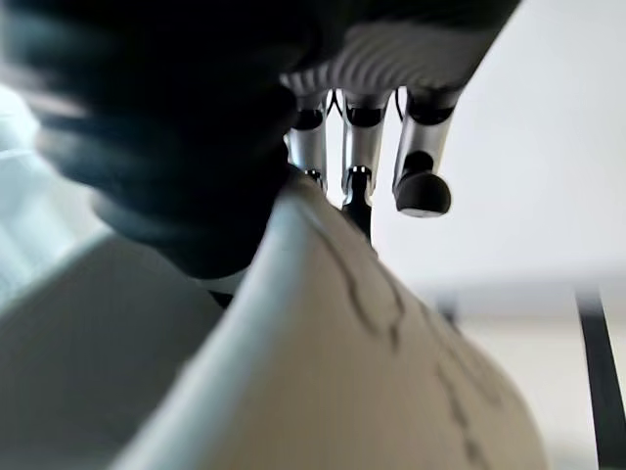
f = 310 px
<question>What's the distance to the spot at pixel (236, 276) from the camera position?</question>
<answer>About 2.9 inches.</answer>
<question>Judging from the image, how far is the spot at pixel (157, 391) from the spot at pixel (242, 272)?</question>
<answer>About 2.0 inches.</answer>
<question>Checking: how far is the spot at pixel (98, 315) from my camera right now?</question>
<answer>About 3.7 inches.</answer>
<question>Camera-to-spot at pixel (354, 274) range?</question>
<answer>About 3.0 inches.</answer>
<question>Say whether the spot at pixel (157, 391) is located less than 2 inches from the camera that shot this. Return a boolean.</question>
<answer>False</answer>
